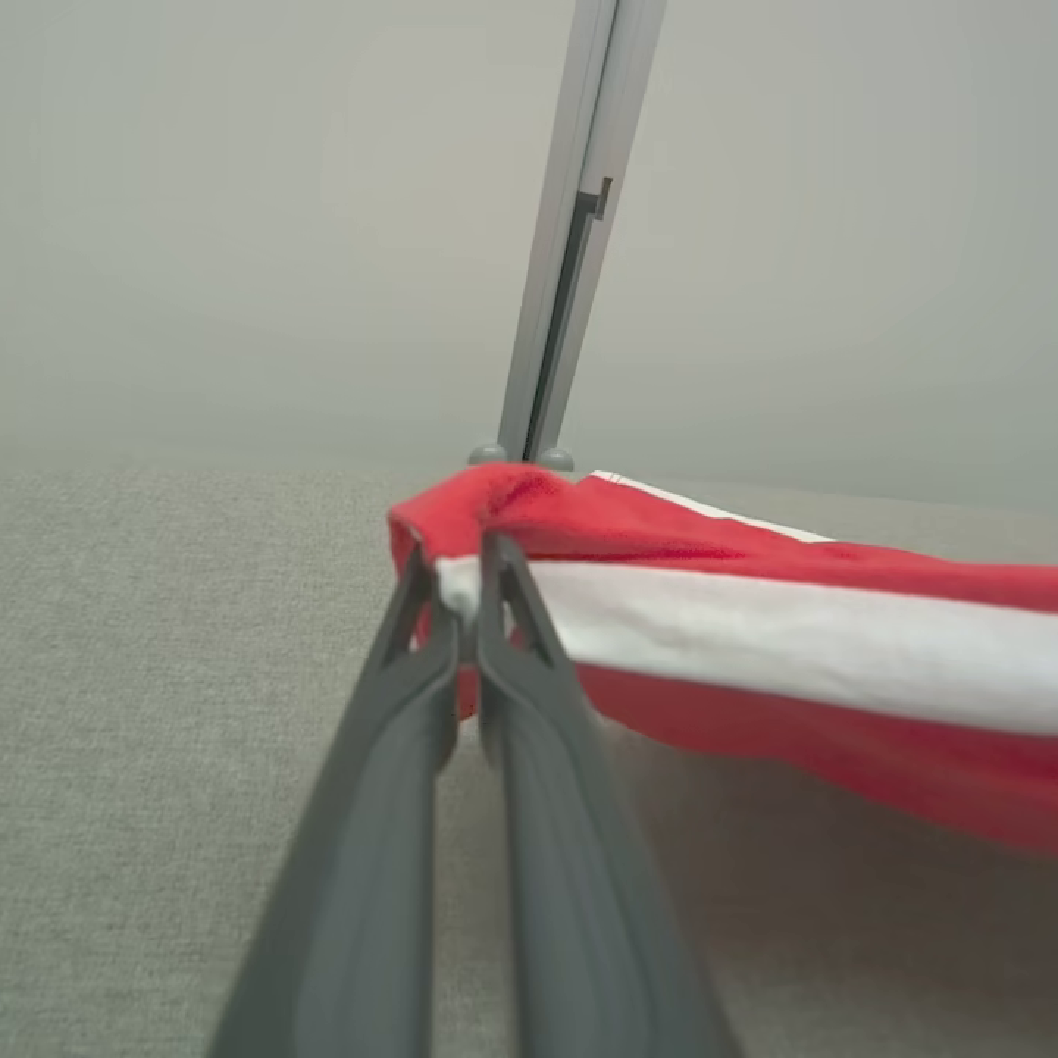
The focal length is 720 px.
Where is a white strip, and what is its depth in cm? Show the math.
Position in the image: (880, 651)
Opposite edges: (971, 727), (987, 606)
Span in pixels = √((987 − 971)² + (727 − 606)²) = 122 px
Physical span ≈ 1.7 cm
Distance = focal length × physical span ÷ span in pixels = 720 × 1.7 ÷ 122 = 10.0 cm
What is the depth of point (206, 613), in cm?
28.1
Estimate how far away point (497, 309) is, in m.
0.656
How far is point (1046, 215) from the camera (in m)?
0.652
